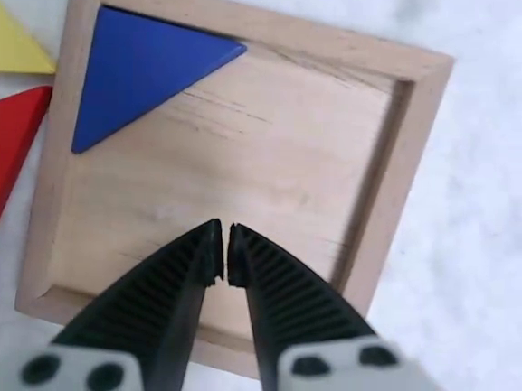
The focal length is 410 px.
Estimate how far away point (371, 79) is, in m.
0.14
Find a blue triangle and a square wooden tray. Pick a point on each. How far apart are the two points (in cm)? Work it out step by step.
Blue triangle: at (145, 60), depth ≈ 13.3 cm
Square wooden tray: at (296, 143), depth ≈ 13.9 cm
Difference in the image plane ≈ 5.7 cm
Depth difference = 13.9 - 13.3 = 0.6 cm
Total distance = sqrt(difference in the image plane^2 + depth difference^2) = sqrt(5.7^2 + 0.6^2) = 5.7 cm
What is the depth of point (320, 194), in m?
0.14
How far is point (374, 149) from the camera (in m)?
0.14
